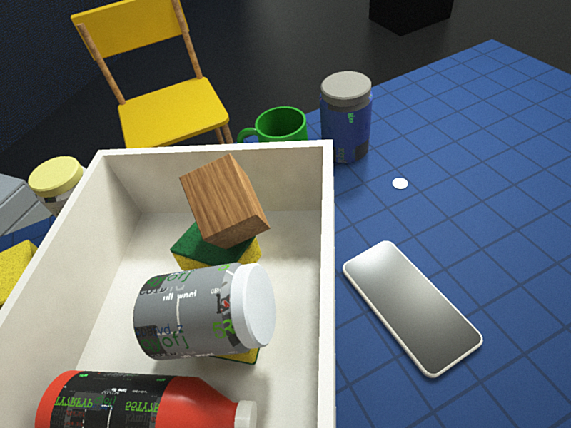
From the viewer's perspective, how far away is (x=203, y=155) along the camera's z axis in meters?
0.440

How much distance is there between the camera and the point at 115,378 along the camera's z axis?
1.093 ft

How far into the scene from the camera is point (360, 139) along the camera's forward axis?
20.66 inches

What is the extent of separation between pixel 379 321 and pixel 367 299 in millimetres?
26

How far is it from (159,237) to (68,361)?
0.599ft

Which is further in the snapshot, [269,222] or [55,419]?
[269,222]

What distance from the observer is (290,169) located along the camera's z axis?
44.6cm

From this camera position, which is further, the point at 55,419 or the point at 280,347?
the point at 280,347

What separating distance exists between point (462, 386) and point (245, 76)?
101.23 inches

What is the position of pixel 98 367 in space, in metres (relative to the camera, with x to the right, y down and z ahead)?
(-0.209, 0.172, 0.400)

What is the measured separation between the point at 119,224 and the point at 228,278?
0.851ft

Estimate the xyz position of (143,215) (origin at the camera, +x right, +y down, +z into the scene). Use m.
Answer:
(-0.216, 0.002, 0.541)

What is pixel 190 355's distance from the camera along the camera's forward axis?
0.312m

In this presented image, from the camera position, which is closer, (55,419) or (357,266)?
(55,419)

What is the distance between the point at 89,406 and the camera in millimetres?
312

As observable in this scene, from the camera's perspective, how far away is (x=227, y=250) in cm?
39.2

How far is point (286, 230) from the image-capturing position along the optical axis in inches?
19.23
